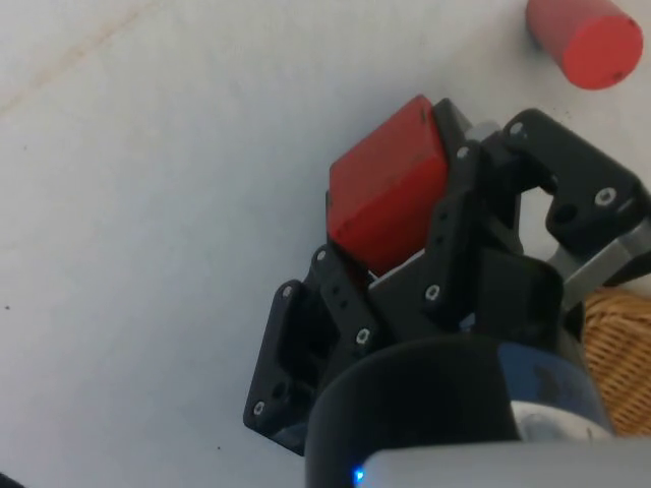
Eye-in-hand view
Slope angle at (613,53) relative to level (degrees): 2
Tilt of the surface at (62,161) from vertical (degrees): 90
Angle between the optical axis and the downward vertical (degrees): 37
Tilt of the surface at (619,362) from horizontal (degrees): 3
